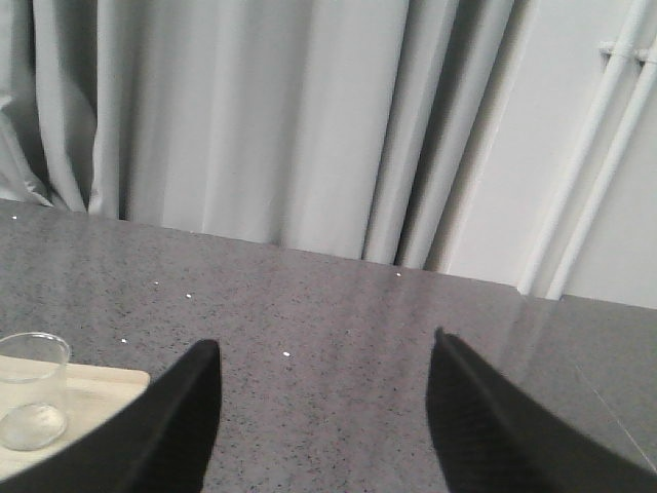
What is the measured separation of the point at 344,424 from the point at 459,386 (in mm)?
366

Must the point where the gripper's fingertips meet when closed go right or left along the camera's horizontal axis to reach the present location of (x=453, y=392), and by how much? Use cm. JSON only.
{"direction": "right", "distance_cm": 2.3}

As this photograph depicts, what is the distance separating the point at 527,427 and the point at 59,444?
1.163 ft

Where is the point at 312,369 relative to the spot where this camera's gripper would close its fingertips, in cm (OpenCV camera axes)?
(-2.0, 9.9, 37.8)

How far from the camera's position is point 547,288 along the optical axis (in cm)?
76.7

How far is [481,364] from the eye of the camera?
9.8 cm

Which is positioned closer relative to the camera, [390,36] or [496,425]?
[496,425]

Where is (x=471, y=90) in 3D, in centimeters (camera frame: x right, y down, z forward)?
(18.4, -19.0, 66.4)

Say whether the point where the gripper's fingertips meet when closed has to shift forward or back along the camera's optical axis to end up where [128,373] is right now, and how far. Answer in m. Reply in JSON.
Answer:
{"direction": "forward", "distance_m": 0.295}

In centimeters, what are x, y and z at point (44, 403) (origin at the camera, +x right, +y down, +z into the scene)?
(-18.3, 10.7, 32.3)

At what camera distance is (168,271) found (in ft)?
1.983

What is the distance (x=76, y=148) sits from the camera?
2.156 feet

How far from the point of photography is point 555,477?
0.209 feet

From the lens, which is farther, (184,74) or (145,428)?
(184,74)

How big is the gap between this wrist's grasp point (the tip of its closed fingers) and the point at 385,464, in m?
0.329

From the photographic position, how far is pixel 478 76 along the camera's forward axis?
657 mm

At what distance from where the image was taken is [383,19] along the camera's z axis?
0.613m

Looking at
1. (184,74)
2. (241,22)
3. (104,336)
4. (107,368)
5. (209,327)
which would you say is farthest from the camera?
(184,74)

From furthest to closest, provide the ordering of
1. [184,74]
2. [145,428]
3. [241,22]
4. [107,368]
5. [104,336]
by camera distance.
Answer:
1. [184,74]
2. [241,22]
3. [104,336]
4. [107,368]
5. [145,428]

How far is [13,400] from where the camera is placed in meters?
0.310

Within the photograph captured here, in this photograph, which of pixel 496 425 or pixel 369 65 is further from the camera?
pixel 369 65

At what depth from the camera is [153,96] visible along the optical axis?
66.3 cm

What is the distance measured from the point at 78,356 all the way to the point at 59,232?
0.818 ft

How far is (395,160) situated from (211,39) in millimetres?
282

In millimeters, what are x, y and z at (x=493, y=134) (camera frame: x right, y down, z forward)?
(218, -137, 682)

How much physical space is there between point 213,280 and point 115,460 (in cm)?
55.0

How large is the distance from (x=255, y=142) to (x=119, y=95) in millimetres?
175
